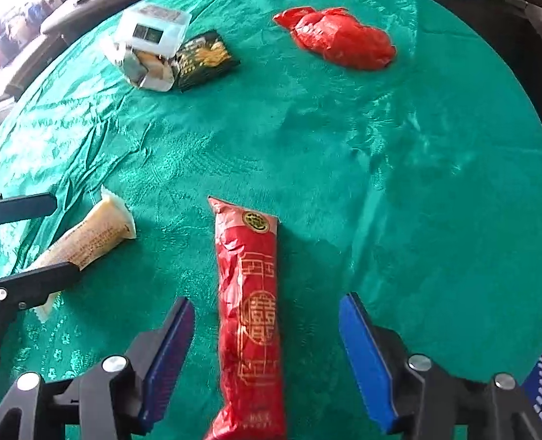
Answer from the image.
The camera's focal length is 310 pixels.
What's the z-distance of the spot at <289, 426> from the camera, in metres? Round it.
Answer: Approx. 0.12 metres
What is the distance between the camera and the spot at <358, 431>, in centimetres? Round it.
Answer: Approx. 11 centimetres
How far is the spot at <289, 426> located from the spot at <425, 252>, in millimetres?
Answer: Approx. 110 millimetres
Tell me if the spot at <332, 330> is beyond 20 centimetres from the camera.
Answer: No
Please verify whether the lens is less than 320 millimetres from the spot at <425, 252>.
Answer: Yes
